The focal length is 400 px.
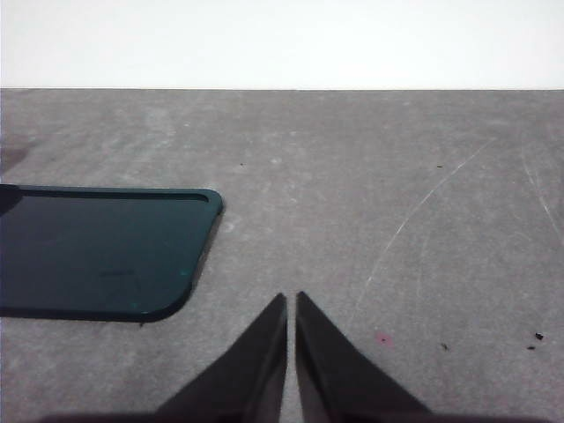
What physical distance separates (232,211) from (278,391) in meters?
0.287

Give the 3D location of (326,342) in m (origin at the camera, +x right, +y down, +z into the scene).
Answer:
(0.008, 0.030, 0.090)

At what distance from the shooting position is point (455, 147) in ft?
1.608

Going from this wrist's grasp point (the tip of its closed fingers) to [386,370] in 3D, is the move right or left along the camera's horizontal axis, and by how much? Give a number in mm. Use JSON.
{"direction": "right", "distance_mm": 56}

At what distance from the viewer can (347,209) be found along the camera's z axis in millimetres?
379

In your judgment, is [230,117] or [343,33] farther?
[343,33]

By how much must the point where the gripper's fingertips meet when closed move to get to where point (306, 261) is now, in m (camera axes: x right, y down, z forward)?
(0.013, 0.011, 0.193)

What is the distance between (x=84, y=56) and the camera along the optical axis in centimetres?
68.0

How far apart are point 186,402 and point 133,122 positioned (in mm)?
565

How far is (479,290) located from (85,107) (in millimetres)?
617

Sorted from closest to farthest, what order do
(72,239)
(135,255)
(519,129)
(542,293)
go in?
(542,293)
(135,255)
(72,239)
(519,129)

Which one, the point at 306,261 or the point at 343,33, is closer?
the point at 306,261

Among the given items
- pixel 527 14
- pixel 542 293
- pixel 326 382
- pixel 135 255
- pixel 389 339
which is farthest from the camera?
pixel 527 14

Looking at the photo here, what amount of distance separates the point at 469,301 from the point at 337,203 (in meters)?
0.152

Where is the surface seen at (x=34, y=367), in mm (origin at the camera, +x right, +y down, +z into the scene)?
(-152, 95, 239)

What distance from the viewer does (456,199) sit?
391 millimetres

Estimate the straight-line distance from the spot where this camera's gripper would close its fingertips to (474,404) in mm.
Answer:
155

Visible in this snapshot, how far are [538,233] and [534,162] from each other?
15.0cm

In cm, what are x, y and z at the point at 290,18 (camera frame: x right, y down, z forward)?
(0.2, -30.1, 62.7)

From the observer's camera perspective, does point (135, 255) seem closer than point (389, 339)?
No

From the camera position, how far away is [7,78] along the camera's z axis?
709mm

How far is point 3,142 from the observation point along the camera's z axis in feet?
1.712

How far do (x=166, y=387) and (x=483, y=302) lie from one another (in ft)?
0.702

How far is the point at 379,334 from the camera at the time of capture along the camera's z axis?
0.838ft

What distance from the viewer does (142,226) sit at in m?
0.354

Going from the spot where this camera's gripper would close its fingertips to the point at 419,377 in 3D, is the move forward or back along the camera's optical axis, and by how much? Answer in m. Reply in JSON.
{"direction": "forward", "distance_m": 0.106}

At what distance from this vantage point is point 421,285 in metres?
0.292
